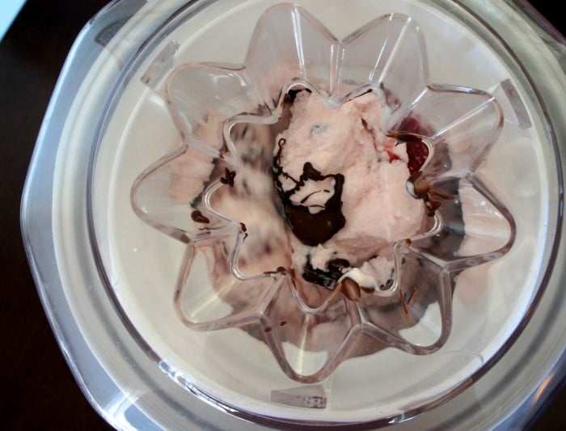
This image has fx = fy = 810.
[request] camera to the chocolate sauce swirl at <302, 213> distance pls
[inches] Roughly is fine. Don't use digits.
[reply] twelve inches
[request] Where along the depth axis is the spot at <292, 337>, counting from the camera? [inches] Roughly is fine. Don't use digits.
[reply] twelve inches
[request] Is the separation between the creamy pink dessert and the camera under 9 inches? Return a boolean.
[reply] false
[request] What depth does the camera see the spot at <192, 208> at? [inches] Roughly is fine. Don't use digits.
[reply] twelve inches
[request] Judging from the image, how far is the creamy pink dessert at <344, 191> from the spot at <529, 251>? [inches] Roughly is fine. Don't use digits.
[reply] three inches
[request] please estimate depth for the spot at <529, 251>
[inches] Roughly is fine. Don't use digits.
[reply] twelve inches
